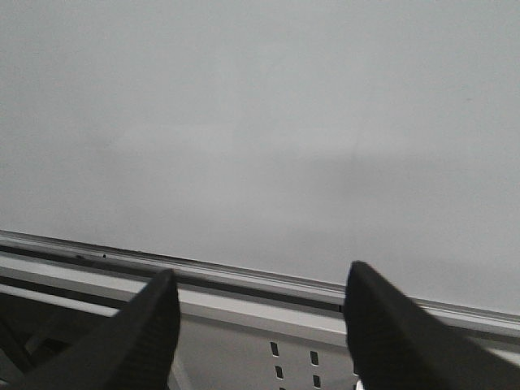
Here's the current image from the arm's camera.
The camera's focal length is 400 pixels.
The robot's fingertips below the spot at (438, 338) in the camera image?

no

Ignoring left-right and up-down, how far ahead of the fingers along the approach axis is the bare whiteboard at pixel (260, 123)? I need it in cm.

13.9 centimeters

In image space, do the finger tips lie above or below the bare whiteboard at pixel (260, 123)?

below

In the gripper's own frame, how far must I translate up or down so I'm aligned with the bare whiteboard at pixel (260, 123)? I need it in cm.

up: 2.3 centimeters

